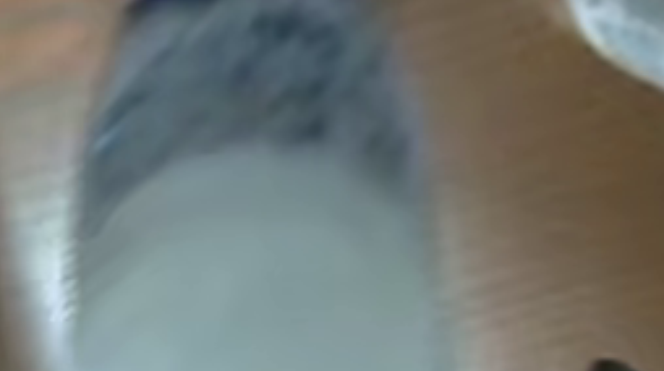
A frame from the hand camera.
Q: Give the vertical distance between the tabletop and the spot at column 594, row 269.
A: Approx. 0.0 cm
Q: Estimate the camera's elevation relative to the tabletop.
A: Approx. 20.0 cm
